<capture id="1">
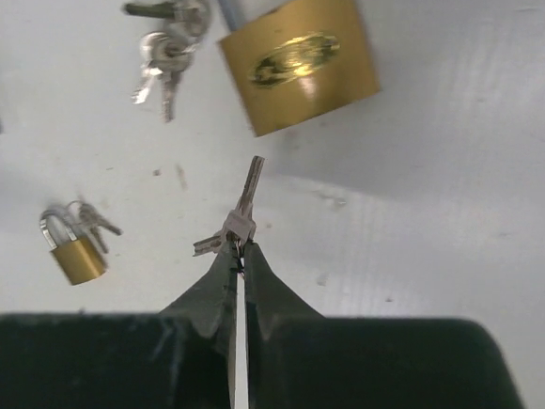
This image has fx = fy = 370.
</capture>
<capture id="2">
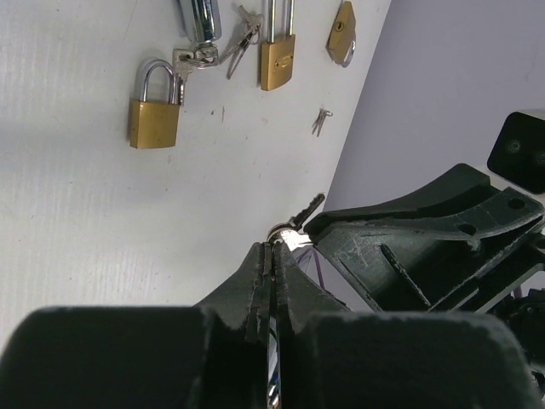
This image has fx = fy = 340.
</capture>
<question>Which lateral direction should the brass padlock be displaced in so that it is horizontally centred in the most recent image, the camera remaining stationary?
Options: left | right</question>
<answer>right</answer>
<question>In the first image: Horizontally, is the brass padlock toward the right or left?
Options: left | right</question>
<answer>left</answer>
